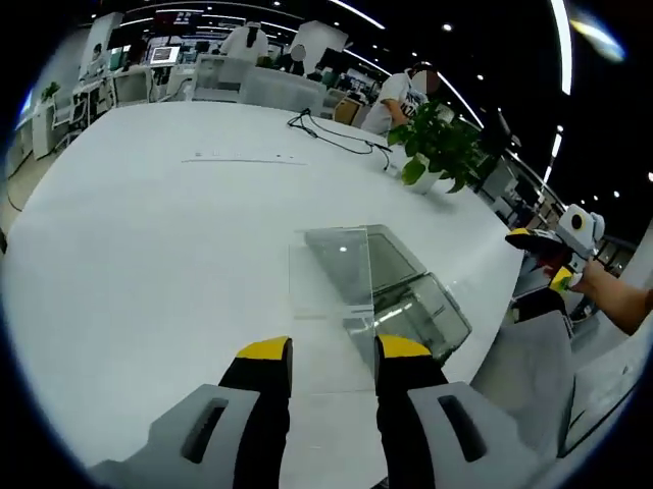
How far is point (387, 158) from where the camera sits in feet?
2.648

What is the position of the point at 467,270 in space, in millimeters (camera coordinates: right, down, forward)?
(346, 69, 462)

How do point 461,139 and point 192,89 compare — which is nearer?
point 461,139

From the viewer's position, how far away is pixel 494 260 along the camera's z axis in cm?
61.5

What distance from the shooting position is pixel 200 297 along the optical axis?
189mm

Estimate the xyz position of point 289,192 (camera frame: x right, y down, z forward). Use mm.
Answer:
(-78, -96, 387)

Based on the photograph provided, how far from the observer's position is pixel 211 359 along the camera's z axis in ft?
0.501

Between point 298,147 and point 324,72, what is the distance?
134.56 inches

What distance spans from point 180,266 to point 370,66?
19.607 feet

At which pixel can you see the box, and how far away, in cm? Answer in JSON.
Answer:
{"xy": [408, 306], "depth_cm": 29.7}

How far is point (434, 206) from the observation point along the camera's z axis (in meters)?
0.679

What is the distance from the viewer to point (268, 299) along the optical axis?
0.736 ft

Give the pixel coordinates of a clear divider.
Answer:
(332,295)

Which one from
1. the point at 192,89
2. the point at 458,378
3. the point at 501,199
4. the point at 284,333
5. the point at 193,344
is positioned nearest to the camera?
the point at 193,344

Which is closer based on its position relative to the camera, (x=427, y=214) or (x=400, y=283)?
(x=400, y=283)

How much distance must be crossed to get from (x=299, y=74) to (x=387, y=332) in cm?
404.7

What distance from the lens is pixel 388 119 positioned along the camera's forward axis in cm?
135.1

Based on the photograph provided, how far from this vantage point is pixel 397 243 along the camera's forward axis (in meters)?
0.348

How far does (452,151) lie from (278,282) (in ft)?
2.041
